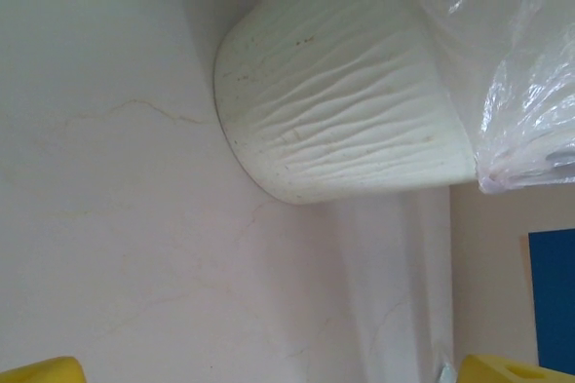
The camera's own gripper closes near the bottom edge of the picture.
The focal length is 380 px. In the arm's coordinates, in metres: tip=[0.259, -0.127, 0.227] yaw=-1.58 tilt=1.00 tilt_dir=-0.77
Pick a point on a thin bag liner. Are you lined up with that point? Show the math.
Thin bag liner: at (517, 97)
Where the gripper would land if lowered straight down: (22, 340)
Offset right in the picture ≈ 0.140 m
Offset up in the picture ≈ 0.118 m
Picture right, in the arm's axes = (cos(yaw), sin(yaw)) = (cos(-1.58), sin(-1.58)) = (-0.009, -1.000)
Picture up, in the arm's axes = (-sin(yaw), cos(yaw)) = (1.000, -0.009)
Move = offset right · picture right + offset up · picture up = 0.140 · (-0.009, -1.000) + 0.118 · (1.000, -0.009) = (0.117, -0.141) m
New position = tip + move = (0.259, -0.127) + (0.117, -0.141) = (0.376, -0.268) m
Length of the move = √(0.117² + (-0.141)²) = 0.183 m
Lined up (within 0.02 m)? 0.183 ≥ 0.02, so no
